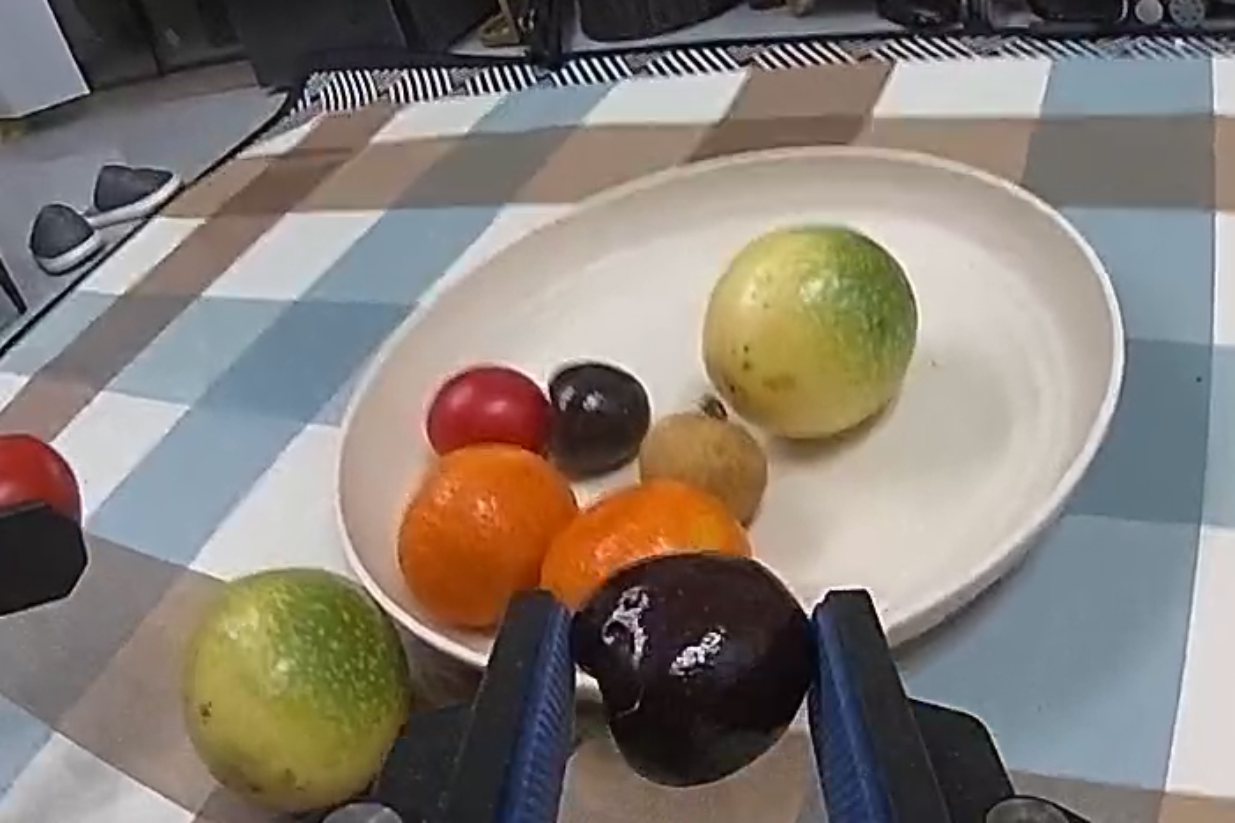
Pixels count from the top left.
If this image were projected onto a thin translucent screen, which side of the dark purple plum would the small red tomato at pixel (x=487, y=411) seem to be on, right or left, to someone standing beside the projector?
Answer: left
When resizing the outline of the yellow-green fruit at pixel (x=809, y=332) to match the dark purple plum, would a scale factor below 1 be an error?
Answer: no
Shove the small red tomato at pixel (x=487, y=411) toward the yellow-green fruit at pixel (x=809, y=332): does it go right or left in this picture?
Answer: right
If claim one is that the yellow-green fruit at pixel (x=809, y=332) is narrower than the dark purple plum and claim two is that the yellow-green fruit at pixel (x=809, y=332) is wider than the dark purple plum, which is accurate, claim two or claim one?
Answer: claim two
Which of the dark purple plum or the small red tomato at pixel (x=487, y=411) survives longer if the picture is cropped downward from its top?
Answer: the dark purple plum
